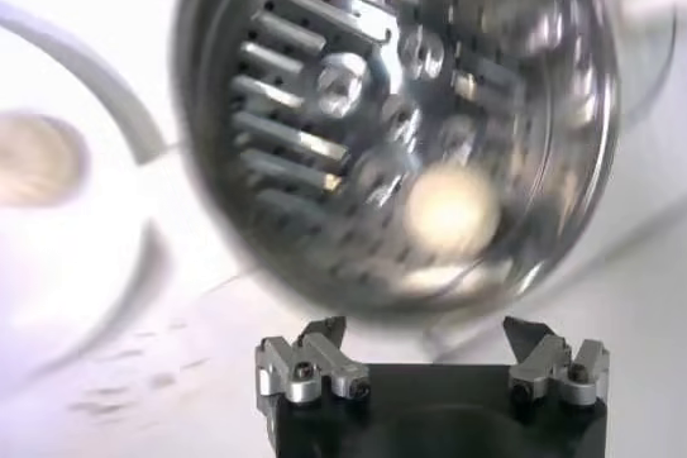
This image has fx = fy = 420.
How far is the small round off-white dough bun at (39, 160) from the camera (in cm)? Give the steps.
True size ≈ 7.9 cm
Edges: (39, 117), (39, 205)
Size in the image = 205 - 117 = 88 px
Distance from the camera = focal length · true size / size in the image = 420 · 7.9 / 88 = 37.7 cm
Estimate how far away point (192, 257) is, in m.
0.424
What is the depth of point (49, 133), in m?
0.367
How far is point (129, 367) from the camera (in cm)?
41.8
